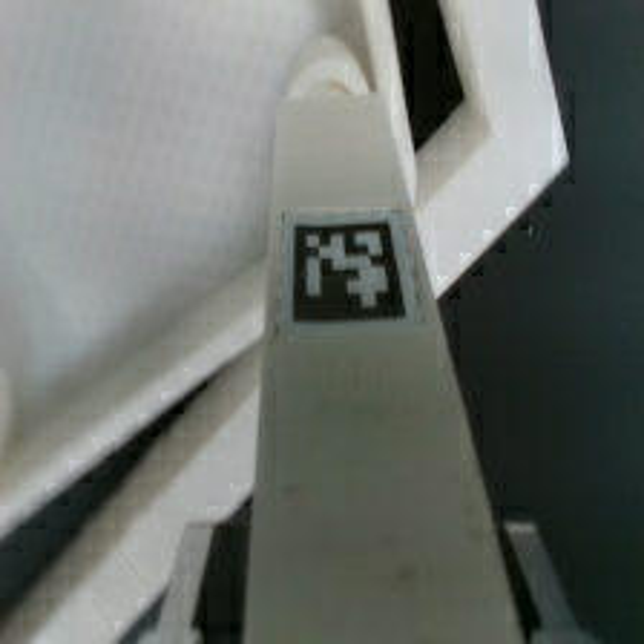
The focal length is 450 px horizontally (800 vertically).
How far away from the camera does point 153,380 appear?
0.18m

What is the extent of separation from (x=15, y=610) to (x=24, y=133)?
0.463 ft

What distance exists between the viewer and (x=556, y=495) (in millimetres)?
225

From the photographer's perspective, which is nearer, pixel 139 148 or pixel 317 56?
pixel 317 56

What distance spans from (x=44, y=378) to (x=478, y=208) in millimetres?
178

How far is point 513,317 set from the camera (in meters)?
0.20

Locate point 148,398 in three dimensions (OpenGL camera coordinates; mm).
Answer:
(-71, -18, -181)

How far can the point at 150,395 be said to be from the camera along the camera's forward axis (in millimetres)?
181

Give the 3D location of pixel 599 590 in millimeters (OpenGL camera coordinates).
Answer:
(145, -82, -242)

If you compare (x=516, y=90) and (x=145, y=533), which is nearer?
(x=516, y=90)

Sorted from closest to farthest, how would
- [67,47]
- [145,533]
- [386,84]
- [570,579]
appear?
[386,84] < [67,47] < [145,533] < [570,579]

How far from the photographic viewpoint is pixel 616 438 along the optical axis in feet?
0.71

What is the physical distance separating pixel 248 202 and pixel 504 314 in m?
0.11

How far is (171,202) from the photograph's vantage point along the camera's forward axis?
0.576 feet

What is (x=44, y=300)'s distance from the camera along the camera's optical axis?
183 millimetres

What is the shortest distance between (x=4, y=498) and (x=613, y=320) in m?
0.26

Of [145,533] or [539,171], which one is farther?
[145,533]

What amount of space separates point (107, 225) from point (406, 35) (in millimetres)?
121

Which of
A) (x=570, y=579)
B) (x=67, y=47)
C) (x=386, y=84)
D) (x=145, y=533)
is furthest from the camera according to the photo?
(x=570, y=579)

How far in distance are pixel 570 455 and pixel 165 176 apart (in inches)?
7.72

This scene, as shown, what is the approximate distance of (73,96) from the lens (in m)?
0.16

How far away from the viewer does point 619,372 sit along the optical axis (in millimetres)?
209

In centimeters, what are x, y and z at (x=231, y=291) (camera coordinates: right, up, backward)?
(-3.8, 0.6, -18.2)
